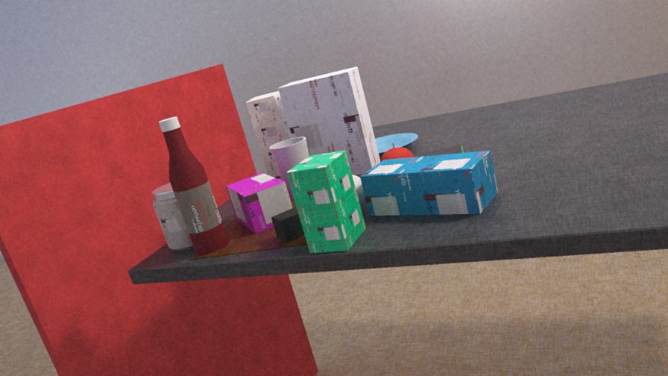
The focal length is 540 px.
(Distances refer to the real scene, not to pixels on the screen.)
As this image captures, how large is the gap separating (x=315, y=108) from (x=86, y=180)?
546mm

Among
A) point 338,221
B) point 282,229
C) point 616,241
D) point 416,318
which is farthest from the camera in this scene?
point 416,318

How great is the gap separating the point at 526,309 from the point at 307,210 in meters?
1.596

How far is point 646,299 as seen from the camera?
1965 mm

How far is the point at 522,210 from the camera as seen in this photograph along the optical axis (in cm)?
75.2

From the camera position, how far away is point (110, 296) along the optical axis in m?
1.239

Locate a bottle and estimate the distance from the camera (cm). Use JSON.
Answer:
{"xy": [193, 192], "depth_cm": 88.9}

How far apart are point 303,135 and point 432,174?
1.401 ft

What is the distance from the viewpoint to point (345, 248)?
77.6 centimetres

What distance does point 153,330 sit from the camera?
4.402 ft

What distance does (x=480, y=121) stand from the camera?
52.52 inches

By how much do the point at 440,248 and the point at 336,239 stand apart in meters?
0.150

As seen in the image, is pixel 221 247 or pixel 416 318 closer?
pixel 221 247

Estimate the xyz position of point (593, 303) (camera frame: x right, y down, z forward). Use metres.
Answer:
(0.968, 0.430, 2.027)

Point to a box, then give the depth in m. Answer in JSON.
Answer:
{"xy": [326, 202], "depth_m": 0.761}

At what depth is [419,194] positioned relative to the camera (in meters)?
0.823

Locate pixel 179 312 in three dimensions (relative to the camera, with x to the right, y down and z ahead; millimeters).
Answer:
(-408, 330, 1432)

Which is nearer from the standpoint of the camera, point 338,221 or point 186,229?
point 338,221

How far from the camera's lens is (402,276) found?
2633 millimetres
